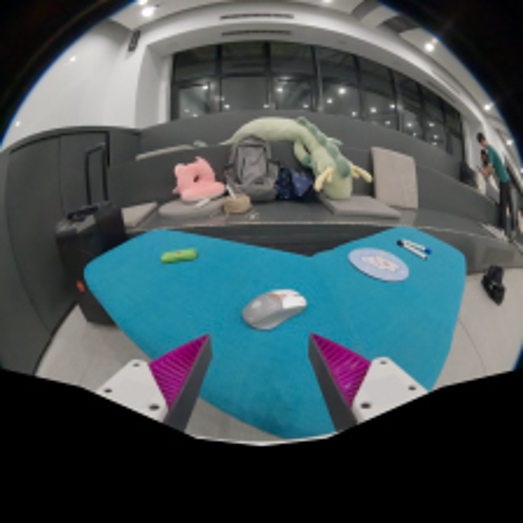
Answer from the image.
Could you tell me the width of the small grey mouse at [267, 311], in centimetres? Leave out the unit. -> 5.6
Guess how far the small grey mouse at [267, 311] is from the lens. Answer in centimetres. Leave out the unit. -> 35.5
